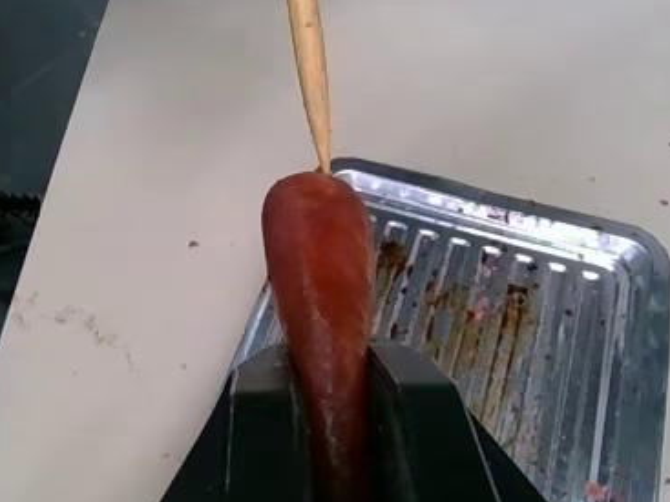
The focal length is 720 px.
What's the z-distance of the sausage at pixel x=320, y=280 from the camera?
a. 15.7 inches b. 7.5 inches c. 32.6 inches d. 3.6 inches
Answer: d
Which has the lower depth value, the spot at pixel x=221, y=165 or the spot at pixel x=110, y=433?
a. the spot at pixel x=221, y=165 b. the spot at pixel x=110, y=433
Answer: b
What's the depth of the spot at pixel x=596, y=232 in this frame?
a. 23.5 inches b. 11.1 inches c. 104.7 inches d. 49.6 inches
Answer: b
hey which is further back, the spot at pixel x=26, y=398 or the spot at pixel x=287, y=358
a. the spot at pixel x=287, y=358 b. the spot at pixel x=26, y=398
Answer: b
